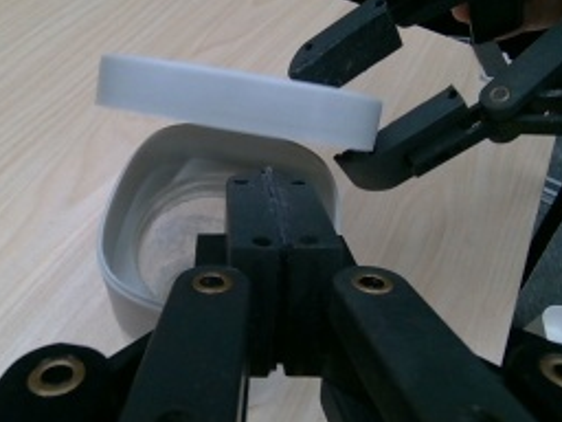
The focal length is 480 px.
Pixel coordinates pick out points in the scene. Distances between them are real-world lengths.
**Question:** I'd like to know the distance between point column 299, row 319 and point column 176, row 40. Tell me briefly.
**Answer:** Close to 13.0 inches.

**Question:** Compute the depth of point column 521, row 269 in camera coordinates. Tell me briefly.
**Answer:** I'd estimate 11.3 inches.

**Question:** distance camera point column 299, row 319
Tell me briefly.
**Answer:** That's 3.4 inches.

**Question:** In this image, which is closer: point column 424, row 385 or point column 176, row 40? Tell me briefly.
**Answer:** Looks like point column 424, row 385.

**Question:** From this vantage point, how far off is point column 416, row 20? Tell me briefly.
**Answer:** Its depth is about 7.1 inches.

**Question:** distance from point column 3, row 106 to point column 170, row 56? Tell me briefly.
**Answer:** I'd say 4.9 inches.

